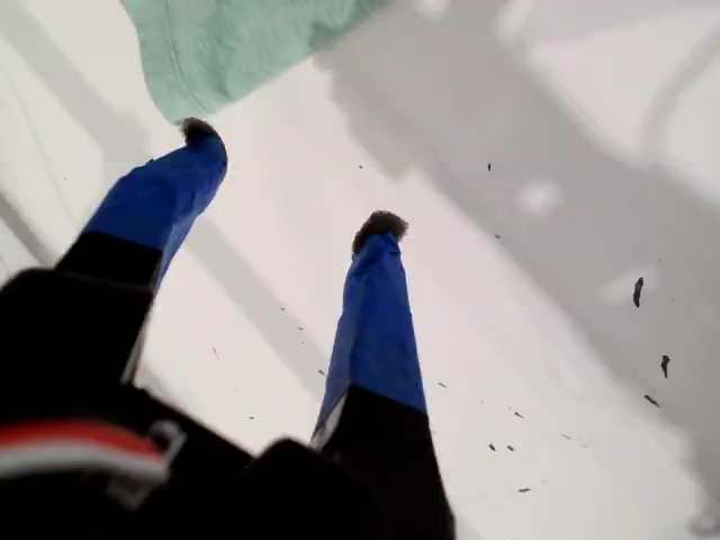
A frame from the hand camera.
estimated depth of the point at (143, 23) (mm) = 226
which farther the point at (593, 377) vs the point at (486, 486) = point at (486, 486)
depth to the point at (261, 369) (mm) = 324
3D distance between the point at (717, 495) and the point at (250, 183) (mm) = 230
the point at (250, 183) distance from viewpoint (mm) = 250
